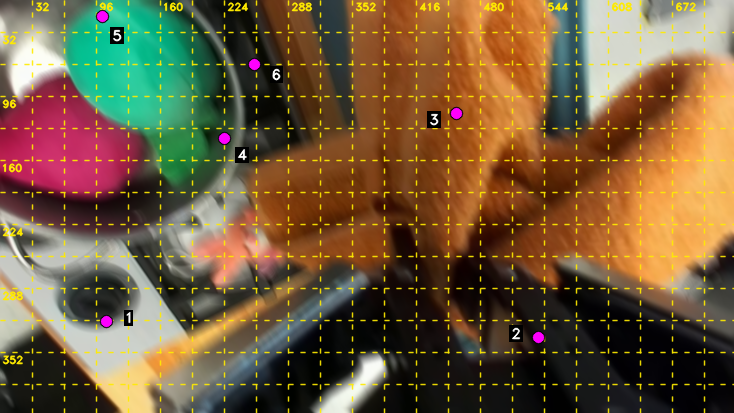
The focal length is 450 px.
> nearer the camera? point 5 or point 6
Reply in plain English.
Of point 5 and point 6, nearest the camera position is point 5.
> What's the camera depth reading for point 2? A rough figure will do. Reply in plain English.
The camera sees point 2 at a depth of 9 centimetres.
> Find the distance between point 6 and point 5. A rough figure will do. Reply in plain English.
Point 6 and point 5 are 11 centimetres apart.
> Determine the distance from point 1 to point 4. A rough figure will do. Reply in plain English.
Taking depth into account, point 1 and point 4 are 18 centimetres apart.
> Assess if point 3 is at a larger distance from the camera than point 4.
No
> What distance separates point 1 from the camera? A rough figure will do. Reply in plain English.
Relative to the camera, point 1 sits at a depth of 31 centimetres.
